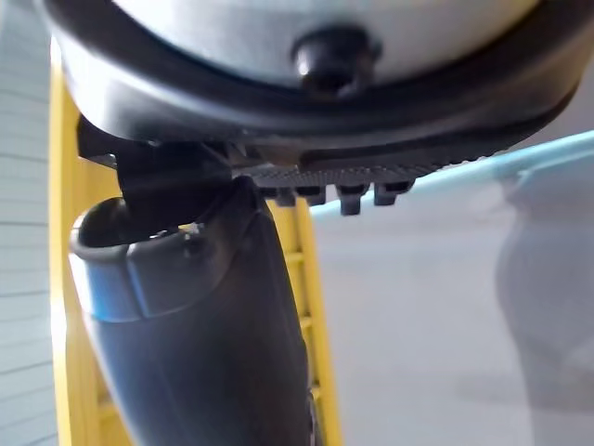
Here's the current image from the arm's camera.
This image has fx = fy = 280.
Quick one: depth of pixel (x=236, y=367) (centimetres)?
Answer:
7
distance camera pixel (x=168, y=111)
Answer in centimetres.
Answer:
6
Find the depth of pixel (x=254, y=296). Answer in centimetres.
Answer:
7
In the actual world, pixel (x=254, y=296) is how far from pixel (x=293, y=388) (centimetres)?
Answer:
3
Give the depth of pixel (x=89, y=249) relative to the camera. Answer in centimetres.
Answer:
6
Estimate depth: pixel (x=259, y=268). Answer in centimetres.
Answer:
7
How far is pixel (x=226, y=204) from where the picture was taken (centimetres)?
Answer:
7
